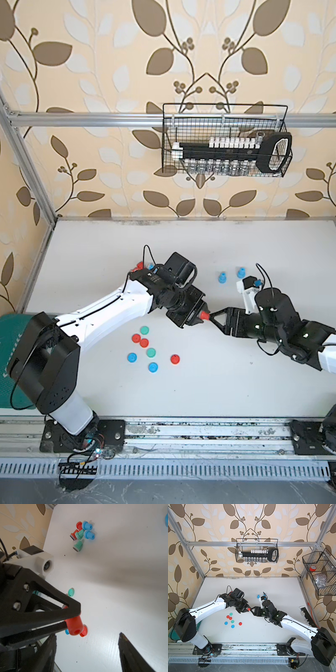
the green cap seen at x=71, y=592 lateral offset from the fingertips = Left by 5.9 cm.
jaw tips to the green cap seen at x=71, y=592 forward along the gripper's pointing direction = 22.3 cm.
